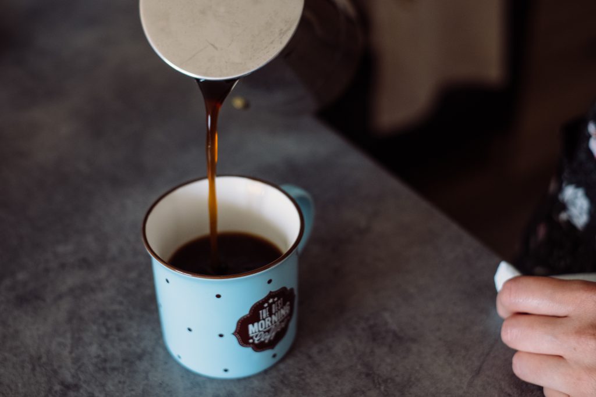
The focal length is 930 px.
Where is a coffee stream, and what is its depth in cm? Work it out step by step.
Position in the image: (213, 113)
Endpoints: (213, 272), (215, 81)
Apparent span = sqrt((215 - 213)**2 + (272 - 81)**2) = 191 px
Real span ~ 10.3 cm
Depth = focal length * real span / apparent span = 930 * 10.3 / 191 = 50.2 cm
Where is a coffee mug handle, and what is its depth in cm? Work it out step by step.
Position in the image: (304, 208)
Endpoints: (297, 186), (301, 251)
Apparent span = sqrt((301 - 297)**2 + (251 - 186)**2) = 65 px
Real span ~ 3.8 cm
Depth = focal length * real span / apparent span = 930 * 3.8 / 65 = 54.4 cm
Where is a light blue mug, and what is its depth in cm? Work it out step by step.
Position in the image: (231, 300)
Endpoints: (221, 377), (235, 177)
Apparent span = sqrt((235 - 221)**2 + (377 - 177)**2) = 200 px
Real span ~ 10.8 cm
Depth = focal length * real span / apparent span = 930 * 10.8 / 200 = 50.2 cm
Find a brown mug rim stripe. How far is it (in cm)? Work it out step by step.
Position in the image: (229, 275)
Endpoints: (142, 235), (303, 229)
Apparent span = sqrt((303 - 142)**2 + (235 - 229)**2) = 161 px
Real span ~ 8.3 cm
Depth = focal length * real span / apparent span = 930 * 8.3 / 161 = 47.9 cm
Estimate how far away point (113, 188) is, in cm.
65.3
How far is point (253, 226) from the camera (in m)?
0.550
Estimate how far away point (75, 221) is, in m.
0.621
